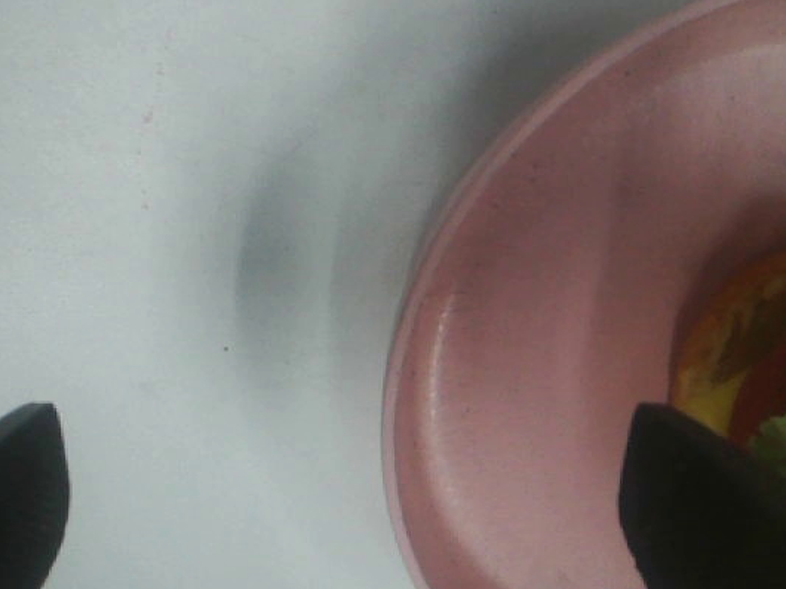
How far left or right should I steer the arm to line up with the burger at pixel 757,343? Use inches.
Relative to the jaws, the side-to-side position of the burger at pixel 757,343 is 3.8 inches to the right.

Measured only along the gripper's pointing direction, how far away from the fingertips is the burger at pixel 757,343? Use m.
Along the gripper's pointing direction, the burger at pixel 757,343 lies ahead of the fingertips by 0.051 metres.

